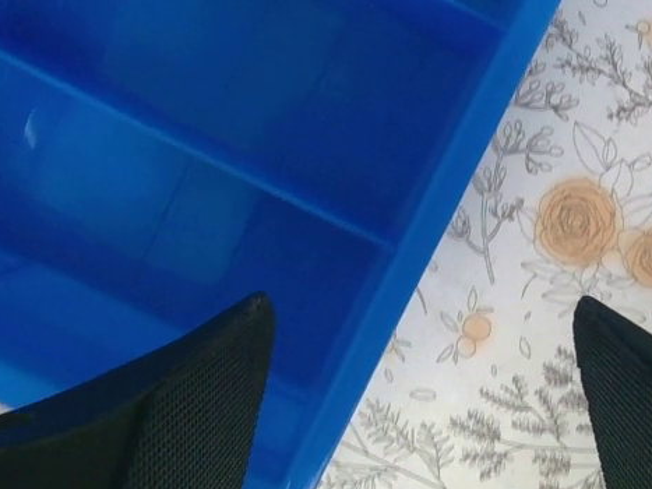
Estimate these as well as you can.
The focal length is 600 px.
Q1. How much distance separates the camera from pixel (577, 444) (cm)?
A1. 26.7 cm

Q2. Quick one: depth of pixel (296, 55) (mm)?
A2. 259 mm

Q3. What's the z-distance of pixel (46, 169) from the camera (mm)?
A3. 276 mm

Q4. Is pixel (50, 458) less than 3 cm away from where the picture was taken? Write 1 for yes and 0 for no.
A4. 0

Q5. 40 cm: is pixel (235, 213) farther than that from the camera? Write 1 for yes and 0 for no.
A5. 0

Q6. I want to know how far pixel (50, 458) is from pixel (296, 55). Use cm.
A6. 21.7 cm

